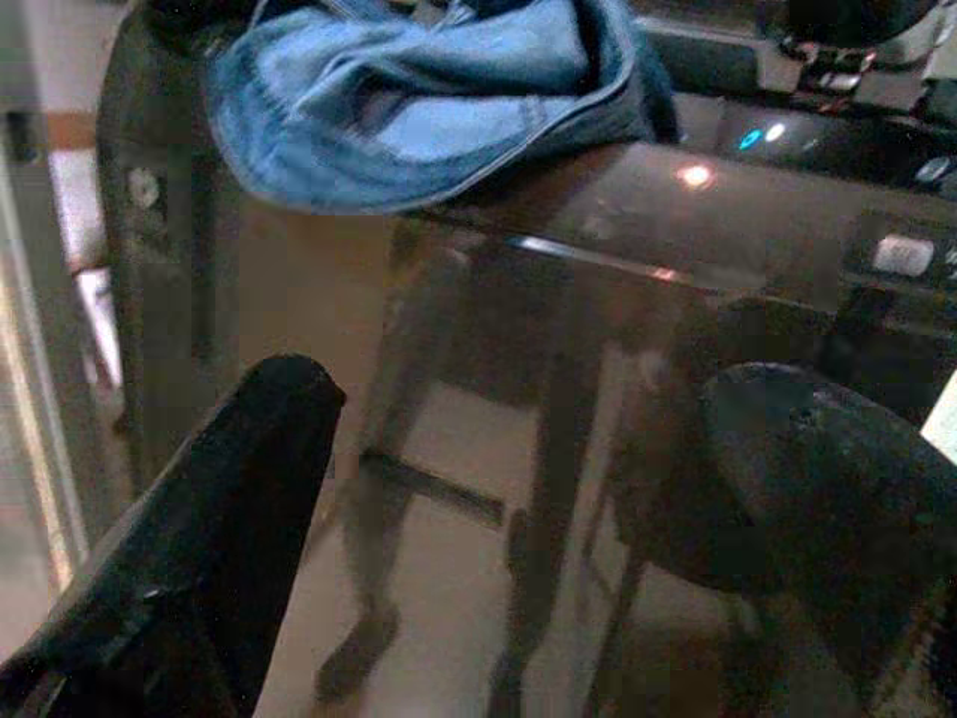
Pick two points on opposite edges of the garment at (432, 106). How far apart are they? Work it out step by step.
True span ~ 21.2 cm
Endpoints: (207, 106), (673, 106)
Span in pixels = 673 - 207 = 466 px
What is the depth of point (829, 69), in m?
0.499
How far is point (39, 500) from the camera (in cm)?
41.5
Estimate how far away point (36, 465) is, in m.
0.405
